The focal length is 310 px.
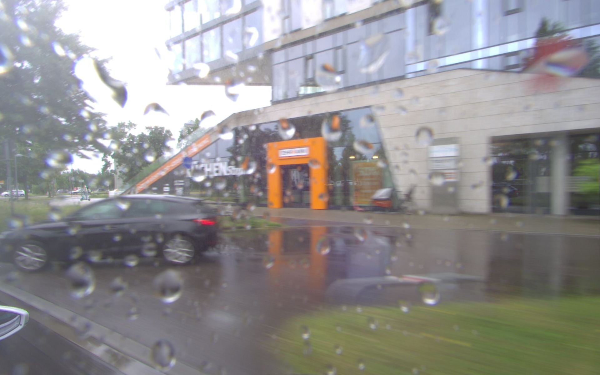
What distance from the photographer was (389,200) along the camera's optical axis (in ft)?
49.1

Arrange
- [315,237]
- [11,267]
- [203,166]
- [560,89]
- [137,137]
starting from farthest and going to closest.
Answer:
1. [137,137]
2. [203,166]
3. [315,237]
4. [11,267]
5. [560,89]

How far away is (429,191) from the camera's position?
15.0m

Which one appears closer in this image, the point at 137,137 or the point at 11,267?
the point at 11,267

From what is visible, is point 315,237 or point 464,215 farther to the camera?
point 315,237

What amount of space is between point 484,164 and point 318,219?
7.77 meters

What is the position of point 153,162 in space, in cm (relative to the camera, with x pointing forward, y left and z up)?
(7204, 3441, 705)

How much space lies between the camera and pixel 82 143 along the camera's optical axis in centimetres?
1361

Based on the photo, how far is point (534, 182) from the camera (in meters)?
14.1

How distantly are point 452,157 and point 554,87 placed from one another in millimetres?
11205

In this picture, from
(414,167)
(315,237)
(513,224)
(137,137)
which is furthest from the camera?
(137,137)

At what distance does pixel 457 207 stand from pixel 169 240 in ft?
40.3

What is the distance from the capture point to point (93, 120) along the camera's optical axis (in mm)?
14125

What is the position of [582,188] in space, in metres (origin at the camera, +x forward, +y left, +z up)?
(13.22, -12.17, 0.18)

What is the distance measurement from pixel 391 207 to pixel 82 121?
14718 mm

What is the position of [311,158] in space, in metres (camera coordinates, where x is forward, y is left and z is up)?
(18.04, -0.67, 1.96)

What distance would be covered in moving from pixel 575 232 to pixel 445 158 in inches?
219

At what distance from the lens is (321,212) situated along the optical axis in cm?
1594

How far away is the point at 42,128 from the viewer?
12.5m

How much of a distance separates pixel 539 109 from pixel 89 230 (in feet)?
52.4

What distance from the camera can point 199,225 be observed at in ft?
20.6

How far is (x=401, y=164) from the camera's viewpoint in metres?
15.7

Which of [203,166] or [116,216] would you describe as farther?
[203,166]
